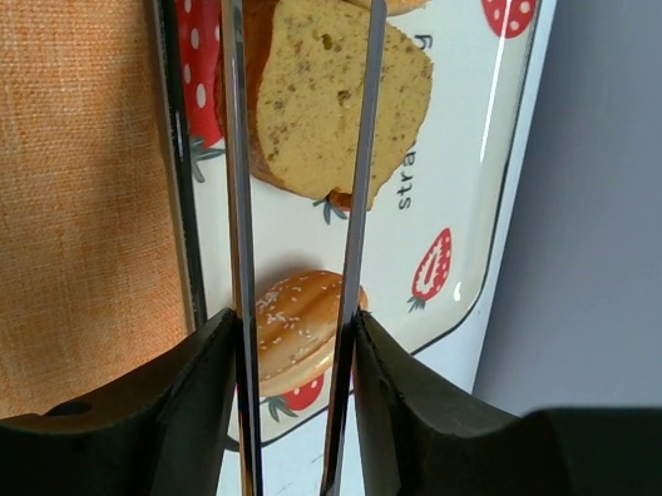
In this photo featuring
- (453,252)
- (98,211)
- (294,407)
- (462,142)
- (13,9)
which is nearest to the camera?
(13,9)

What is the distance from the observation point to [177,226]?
0.677 ft

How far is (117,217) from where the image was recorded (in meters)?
0.19

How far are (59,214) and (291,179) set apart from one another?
9.7cm

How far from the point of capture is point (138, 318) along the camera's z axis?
207 millimetres

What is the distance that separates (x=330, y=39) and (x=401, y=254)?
0.567 ft

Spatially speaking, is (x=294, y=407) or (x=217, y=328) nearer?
(x=217, y=328)

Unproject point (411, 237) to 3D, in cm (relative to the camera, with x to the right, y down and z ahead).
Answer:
(5.7, -0.7, 34.9)

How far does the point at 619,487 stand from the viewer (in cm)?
3.1

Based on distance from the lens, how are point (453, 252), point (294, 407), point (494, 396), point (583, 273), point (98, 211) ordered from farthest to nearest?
point (494, 396) → point (583, 273) → point (453, 252) → point (294, 407) → point (98, 211)

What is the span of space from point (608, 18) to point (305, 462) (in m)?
0.40

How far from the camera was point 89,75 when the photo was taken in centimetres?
16.2

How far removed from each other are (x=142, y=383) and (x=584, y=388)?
479 mm

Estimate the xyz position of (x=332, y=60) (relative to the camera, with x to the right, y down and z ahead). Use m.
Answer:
(0.001, -0.082, 0.216)

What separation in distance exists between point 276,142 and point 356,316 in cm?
10.5

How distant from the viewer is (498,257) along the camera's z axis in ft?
1.53

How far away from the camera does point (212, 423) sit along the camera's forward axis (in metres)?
0.11

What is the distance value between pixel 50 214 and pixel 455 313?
32.9 cm

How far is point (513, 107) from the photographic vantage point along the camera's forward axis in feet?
1.19

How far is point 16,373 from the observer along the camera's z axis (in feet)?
0.61

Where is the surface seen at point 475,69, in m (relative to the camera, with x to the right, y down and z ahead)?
(0.095, -0.117, 0.327)

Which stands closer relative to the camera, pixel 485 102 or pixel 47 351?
pixel 47 351

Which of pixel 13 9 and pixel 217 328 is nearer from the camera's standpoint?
pixel 217 328
